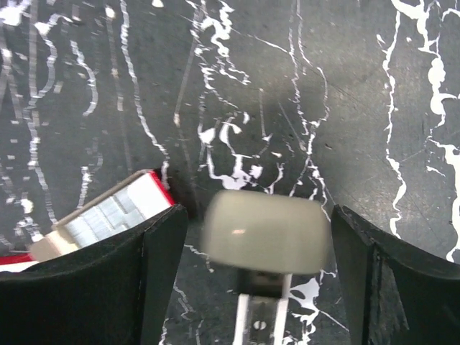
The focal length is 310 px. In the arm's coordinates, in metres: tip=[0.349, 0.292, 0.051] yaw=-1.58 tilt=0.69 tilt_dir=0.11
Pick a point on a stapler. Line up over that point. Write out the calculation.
Stapler: pixel (265, 235)
Where the gripper would land: (257, 212)
Error right in the picture ≈ 0.005 m
Error up in the picture ≈ -0.008 m
Picture right, in the arm's axes = (cos(yaw), sin(yaw)) = (cos(-1.58), sin(-1.58)) = (-0.009, -1.000)
Picture up, in the arm's axes = (-sin(yaw), cos(yaw)) = (1.000, -0.009)
Move = error right * picture right + error up * picture up = 0.005 * (-0.009, -1.000) + (-0.008) * (1.000, -0.009) = (-0.008, -0.005) m
New position = tip + move = (0.349, 0.292) + (-0.008, -0.005) = (0.341, 0.287) m
Length of the move = sqrt((-0.008)^2 + (-0.005)^2) = 0.009 m
Already lined up (within 0.02 m)? 0.009 < 0.02, so yes
